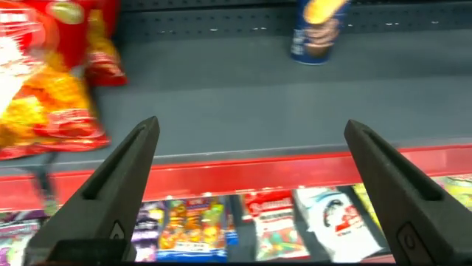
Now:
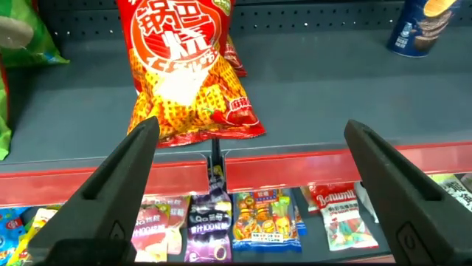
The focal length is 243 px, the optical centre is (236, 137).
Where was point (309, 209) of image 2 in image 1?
[243, 217]
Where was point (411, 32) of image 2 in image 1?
[303, 39]
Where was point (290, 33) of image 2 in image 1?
[199, 40]
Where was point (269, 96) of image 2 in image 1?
[137, 106]
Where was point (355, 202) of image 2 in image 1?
[290, 210]
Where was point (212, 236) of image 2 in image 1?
[138, 245]
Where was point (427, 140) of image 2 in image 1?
[271, 153]
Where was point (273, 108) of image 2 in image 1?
[132, 119]
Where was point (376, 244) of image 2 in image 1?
[307, 254]
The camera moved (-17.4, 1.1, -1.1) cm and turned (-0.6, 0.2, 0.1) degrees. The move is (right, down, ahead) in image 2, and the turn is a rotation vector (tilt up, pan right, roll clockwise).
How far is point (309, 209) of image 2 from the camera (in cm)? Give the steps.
Same point in image 1: (243, 217)
Lens distortion: small
Without the rotation = (243, 217) rotated by (0.6, -0.2, -0.1) degrees = (242, 214)
Disparity in x = 242 - 309 = -67 px
Pixels from centre = 242 - 236 = 6 px
Depth = (focal length · move right - pixels from centre · move ahead) / disparity = (243 · (-17.4) - 6 · (-1.1)) / (-67) = (-4228.2 - (-6.6)) / (-67) = -4221.6 / (-67) = 63.0 cm
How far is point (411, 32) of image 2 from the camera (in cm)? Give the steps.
Same point in image 1: (303, 39)
Lens distortion: small
Without the rotation = (303, 39) rotated by (0.6, -0.2, -0.1) degrees = (302, 36)
Disparity in x = 302 - 411 = -109 px
Pixels from centre = 302 - 236 = 66 px
Depth = (focal length · move right - pixels from centre · move ahead) / disparity = (243 · (-17.4) - 66 · (-1.1)) / (-109) = (-4228.2 - (-72.6)) / (-109) = -4155.6 / (-109) = 38.1 cm
